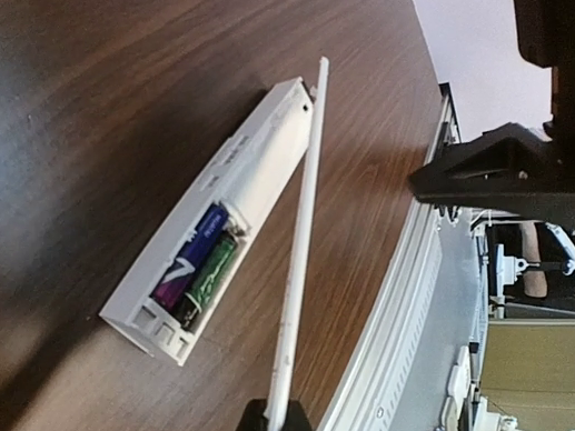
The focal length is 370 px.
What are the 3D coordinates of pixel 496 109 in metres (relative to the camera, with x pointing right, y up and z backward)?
(0.426, 0.216, -0.663)

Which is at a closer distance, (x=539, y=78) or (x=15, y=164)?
(x=15, y=164)

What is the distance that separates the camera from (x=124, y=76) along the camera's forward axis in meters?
0.130

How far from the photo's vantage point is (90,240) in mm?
118

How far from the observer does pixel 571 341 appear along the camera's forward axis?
6.861ft

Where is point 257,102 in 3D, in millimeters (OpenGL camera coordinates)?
(-16, 61, -197)

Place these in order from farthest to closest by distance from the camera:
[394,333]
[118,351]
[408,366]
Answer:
[408,366]
[394,333]
[118,351]

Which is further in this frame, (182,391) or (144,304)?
(182,391)

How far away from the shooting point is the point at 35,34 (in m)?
0.099

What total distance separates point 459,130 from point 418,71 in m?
0.288

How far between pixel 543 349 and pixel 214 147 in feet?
9.634

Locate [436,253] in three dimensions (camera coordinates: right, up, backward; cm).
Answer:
(20.6, -5.2, -48.8)

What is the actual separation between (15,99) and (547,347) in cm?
303.6

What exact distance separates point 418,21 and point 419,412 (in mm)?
614

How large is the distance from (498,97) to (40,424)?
0.808 m

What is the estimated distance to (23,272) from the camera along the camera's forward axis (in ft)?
0.318

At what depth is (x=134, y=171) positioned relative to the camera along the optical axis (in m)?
0.134

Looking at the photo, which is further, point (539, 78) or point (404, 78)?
point (539, 78)

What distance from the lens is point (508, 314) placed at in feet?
8.377

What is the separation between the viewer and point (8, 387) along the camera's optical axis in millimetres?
87

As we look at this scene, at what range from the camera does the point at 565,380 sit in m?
1.911

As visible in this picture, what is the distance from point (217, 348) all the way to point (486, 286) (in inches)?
47.44

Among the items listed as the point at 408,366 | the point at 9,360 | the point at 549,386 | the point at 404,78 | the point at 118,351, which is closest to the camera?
the point at 9,360
